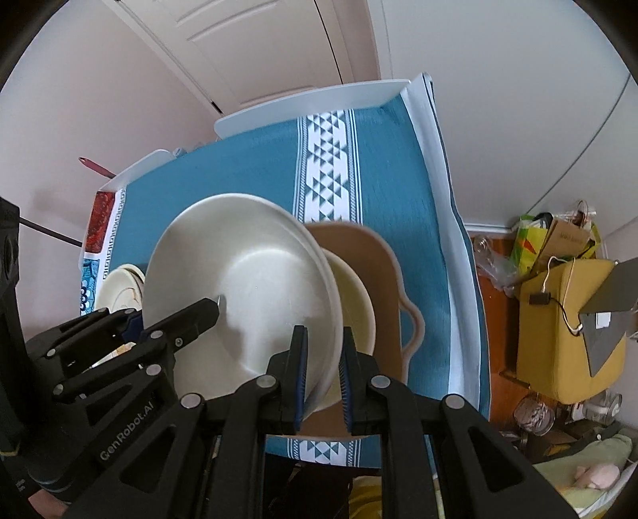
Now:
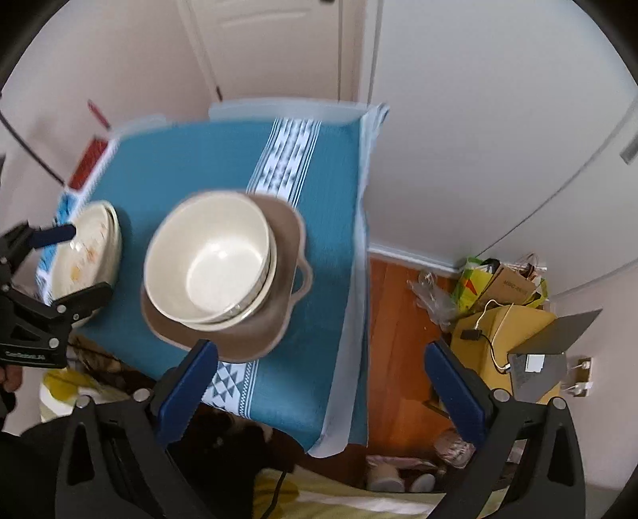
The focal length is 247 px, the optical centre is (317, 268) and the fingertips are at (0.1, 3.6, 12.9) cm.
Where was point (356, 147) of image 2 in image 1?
[408, 127]
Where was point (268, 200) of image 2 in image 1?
[332, 228]
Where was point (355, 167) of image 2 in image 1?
[416, 151]
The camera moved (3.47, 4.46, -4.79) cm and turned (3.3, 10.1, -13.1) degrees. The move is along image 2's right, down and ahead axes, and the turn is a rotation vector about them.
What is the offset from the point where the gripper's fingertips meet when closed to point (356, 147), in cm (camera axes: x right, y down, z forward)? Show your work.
In image 1: (408, 127)
Lens distortion: too large to triangulate
Depth: about 30.0 cm
Right of the camera: about 5.2 cm
Down from the camera: about -16.2 cm
Offset = (right, down, depth) - fingertips = (5.2, -16.2, 30.0) - (0.1, 3.6, 12.9) = (5.1, -19.8, 17.1) cm
If I closed now, would that point be between the fingertips? no
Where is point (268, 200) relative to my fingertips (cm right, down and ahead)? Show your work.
In image 1: (332, 228)
Lens distortion: small
Without the rotation = (332, 228) rotated by (-3.3, -10.1, 13.1) degrees = (296, 242)
Disparity in y = 242 - 200 = 42 px
Pixels from centre = 242 - 268 = -26 px
Depth = (focal length * move down - pixels from centre * move ahead) / disparity = (247 * 4.46 - (-26) * (-4.79)) / 42 = (1101.62 - 124.54) / 42 = 977.08 / 42 = 23.3 cm
Right of the camera: about -4.9 cm
Down from the camera: about -6.6 cm
Offset = (right, down, depth) - fingertips = (-4.9, -6.6, 23.3) - (0.1, 3.6, 12.9) = (-5.0, -10.2, 10.4) cm
If I closed now, would that point be between the fingertips? no
